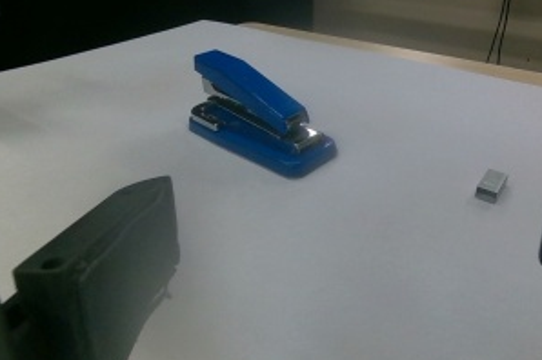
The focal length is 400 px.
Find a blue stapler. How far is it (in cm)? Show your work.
Position in the image: (250, 119)
Edges: (240, 154), (274, 85)
Size in the image = sqrt((274 - 240)**2 + (154 - 85)**2) = 77 px
Actual size ~ 5.6 cm
Depth = focal length * actual size / size in the image = 400 * 5.6 / 77 = 29.1 cm
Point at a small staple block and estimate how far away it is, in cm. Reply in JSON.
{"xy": [493, 179], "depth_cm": 24.9}
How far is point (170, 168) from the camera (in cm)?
28.7
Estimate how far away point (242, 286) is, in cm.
19.4
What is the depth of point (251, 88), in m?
0.288
